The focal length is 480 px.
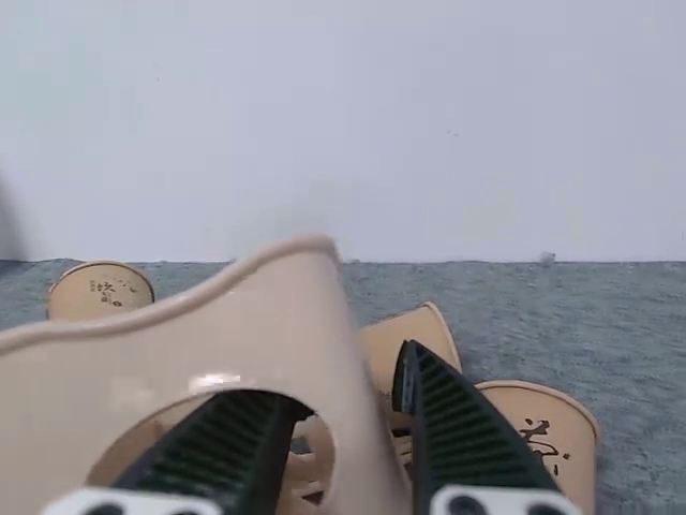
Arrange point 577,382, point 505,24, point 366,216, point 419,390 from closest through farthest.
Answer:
point 419,390 → point 577,382 → point 505,24 → point 366,216

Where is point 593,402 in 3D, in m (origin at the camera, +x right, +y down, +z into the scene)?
(0.164, 0.098, 0.330)

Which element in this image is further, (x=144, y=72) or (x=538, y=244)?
(x=538, y=244)

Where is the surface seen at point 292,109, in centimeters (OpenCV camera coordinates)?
(-5.5, -13.4, 43.8)

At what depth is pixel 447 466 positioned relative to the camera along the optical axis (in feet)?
0.283

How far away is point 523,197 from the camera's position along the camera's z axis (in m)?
0.478

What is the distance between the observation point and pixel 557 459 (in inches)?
8.31

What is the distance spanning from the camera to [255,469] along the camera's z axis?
0.086m

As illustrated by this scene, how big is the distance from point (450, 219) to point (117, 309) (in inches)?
12.49

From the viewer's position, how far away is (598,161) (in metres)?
0.459

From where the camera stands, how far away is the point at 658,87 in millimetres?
424

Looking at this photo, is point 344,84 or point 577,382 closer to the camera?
point 577,382

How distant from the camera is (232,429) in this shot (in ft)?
0.312

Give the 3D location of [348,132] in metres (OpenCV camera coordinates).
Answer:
(-0.004, -0.117, 0.448)

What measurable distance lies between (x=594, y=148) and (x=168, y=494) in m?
0.477

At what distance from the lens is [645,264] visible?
496 millimetres

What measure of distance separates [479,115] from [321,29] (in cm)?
15.8

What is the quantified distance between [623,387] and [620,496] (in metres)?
0.096

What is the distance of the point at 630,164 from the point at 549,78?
0.393ft

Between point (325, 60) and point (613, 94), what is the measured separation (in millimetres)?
256

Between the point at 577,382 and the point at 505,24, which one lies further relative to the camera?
the point at 505,24

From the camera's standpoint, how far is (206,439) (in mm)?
90

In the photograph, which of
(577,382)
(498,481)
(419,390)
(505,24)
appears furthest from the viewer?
(505,24)
